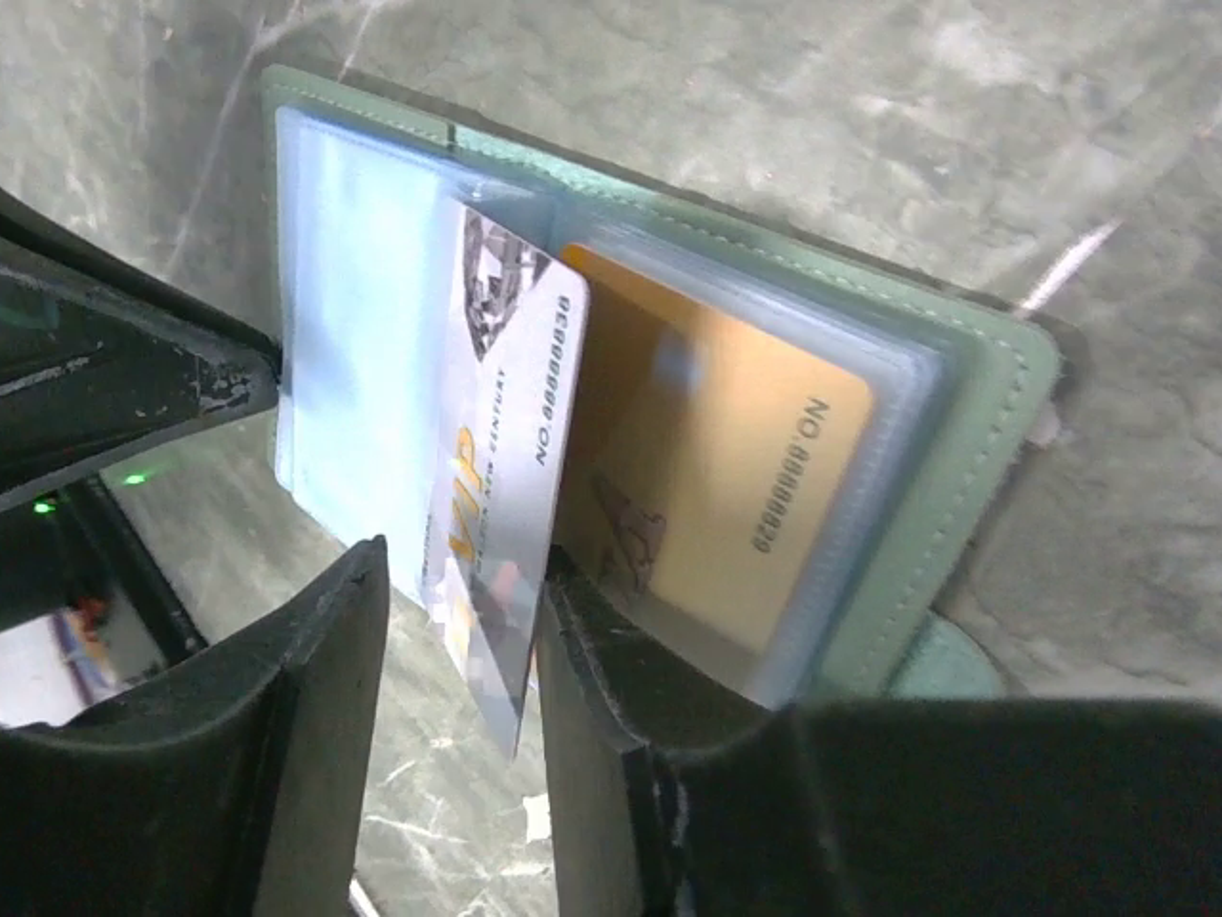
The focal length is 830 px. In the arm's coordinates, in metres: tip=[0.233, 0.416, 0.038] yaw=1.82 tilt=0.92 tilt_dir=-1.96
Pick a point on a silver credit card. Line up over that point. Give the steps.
Silver credit card: at (516, 440)
Going straight down, the gripper lands at: (478, 550)
Error right in the image ≈ 0.012 m
Error up in the image ≈ 0.026 m
Image right, in the arm's axes = (cos(yaw), sin(yaw)) = (cos(1.82), sin(1.82)) = (-0.247, 0.969)
Image up, in the arm's axes = (-sin(yaw), cos(yaw)) = (-0.969, -0.247)
Move = error right · image right + error up · image up = 0.012 · (-0.247, 0.969) + 0.026 · (-0.969, -0.247) = (-0.028, 0.005) m
New position = tip + move = (0.233, 0.416) + (-0.028, 0.005) = (0.205, 0.421) m
Distance to move = √((-0.028)² + 0.005²) = 0.028 m
Lined up to begin with (within 0.02 m)? 0.028 ≥ 0.02, so no
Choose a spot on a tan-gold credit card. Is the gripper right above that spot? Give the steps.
Tan-gold credit card: at (707, 480)
Going straight down, the gripper lands at: (478, 550)
Error right in the image ≈ 0.041 m
Error up in the image ≈ 0.025 m
Image right, in the arm's axes = (cos(yaw), sin(yaw)) = (cos(1.82), sin(1.82)) = (-0.247, 0.969)
Image up, in the arm's axes = (-sin(yaw), cos(yaw)) = (-0.969, -0.247)
Move = error right · image right + error up · image up = 0.041 · (-0.247, 0.969) + 0.025 · (-0.969, -0.247) = (-0.034, 0.034) m
New position = tip + move = (0.233, 0.416) + (-0.034, 0.034) = (0.199, 0.450) m
Distance to move = √((-0.034)² + 0.034²) = 0.048 m
Lined up (within 0.02 m)? 0.048 ≥ 0.02, so no
